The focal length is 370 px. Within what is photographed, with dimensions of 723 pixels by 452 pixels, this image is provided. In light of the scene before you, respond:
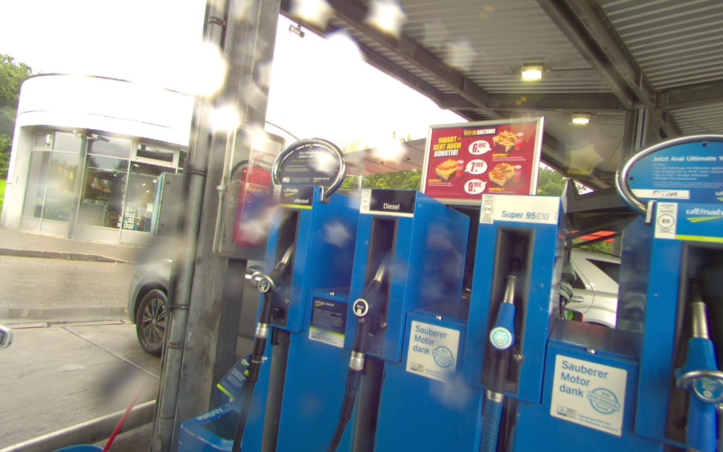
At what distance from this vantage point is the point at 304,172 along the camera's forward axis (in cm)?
148

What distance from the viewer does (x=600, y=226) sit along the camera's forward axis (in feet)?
6.88

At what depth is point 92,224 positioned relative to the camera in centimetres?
1340

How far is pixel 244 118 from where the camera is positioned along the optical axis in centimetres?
196

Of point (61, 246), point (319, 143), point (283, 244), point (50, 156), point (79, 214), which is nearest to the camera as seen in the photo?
point (319, 143)

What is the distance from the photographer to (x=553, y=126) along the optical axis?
1215mm

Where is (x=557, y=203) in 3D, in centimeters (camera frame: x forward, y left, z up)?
(112, -59, 10)

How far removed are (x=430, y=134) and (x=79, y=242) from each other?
1416cm

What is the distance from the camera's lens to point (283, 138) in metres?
1.95

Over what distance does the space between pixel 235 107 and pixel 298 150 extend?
0.76 metres

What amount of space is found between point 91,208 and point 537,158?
53.0 ft

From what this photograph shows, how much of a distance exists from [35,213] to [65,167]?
166 inches

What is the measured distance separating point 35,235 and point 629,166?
17.1 m

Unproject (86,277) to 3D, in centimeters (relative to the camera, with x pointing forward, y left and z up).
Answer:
(753, 561, -80)

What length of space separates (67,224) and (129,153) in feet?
14.0

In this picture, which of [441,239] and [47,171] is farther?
[47,171]

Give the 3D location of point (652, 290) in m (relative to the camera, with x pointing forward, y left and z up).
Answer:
(1.29, -1.00, -0.18)

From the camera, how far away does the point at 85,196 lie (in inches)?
515

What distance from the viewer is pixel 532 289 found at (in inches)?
86.0

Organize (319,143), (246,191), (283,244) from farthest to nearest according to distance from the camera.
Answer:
(283,244), (246,191), (319,143)

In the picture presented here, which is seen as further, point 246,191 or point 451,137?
point 246,191

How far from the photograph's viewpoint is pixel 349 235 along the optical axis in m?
1.51

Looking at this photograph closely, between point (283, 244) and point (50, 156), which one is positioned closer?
point (283, 244)
